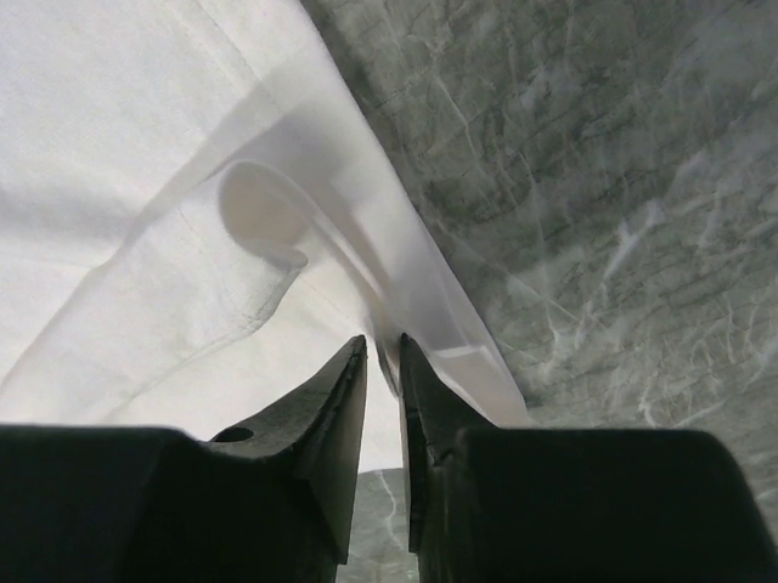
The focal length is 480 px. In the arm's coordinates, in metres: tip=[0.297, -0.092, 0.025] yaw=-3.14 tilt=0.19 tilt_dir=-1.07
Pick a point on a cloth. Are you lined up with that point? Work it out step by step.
Cloth: at (209, 221)
Where the gripper would land: (385, 325)
Offset right in the image ≈ -0.050 m
Offset up in the image ≈ 0.037 m
Image right, in the arm's axes = (cos(yaw), sin(yaw)) = (cos(-3.14), sin(-3.14)) = (-1.000, -0.002)
Image up, in the arm's axes = (-sin(yaw), cos(yaw)) = (0.002, -1.000)
Move = offset right × image right + offset up × image up = -0.050 × (-1.000, -0.002) + 0.037 × (0.002, -1.000) = (0.050, -0.037) m
Target = tip + move = (0.297, -0.092) + (0.050, -0.037) = (0.347, -0.129) m
Length of the move = √(0.050² + (-0.037)²) = 0.062 m
Lined up (within 0.02 m)? 0.062 ≥ 0.02, so no
